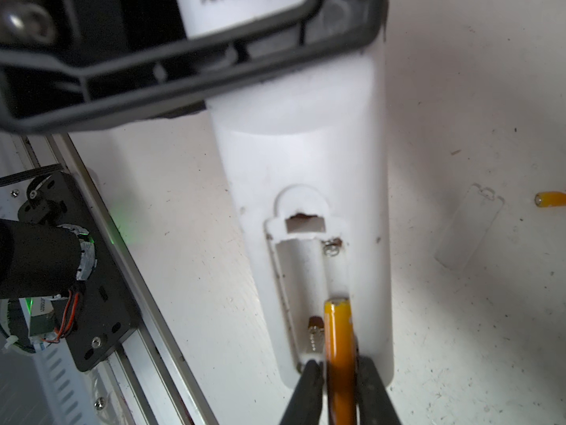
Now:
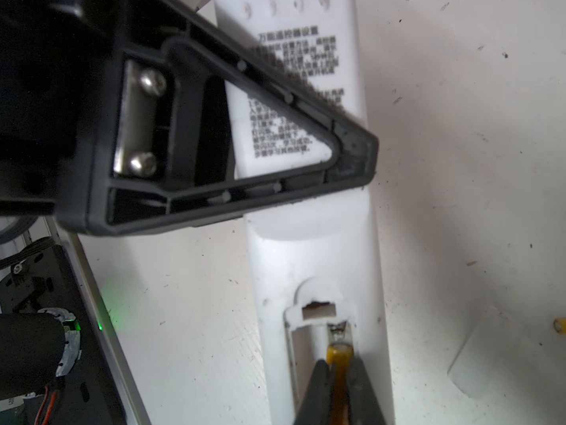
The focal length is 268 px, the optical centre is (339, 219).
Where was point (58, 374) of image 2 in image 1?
[78, 278]
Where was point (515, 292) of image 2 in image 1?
[498, 175]
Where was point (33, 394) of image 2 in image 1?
[59, 296]
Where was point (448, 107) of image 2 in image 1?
[435, 3]
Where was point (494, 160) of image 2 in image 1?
[480, 51]
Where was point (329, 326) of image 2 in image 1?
moved
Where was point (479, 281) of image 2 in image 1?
[463, 168]
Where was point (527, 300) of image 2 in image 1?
[509, 181]
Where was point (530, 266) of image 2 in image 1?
[513, 150]
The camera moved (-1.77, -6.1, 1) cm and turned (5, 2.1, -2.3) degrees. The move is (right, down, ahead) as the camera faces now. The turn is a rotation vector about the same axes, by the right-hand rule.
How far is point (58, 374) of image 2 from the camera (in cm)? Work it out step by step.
Match in image 1: (78, 278)
Lens distortion: small, but non-square pixels can throw off triangulation
Depth by eye ≈ 23.0 cm
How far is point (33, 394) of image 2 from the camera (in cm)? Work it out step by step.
Match in image 1: (59, 296)
Lens distortion: small, but non-square pixels can throw off triangulation
Depth by eye ≈ 22.7 cm
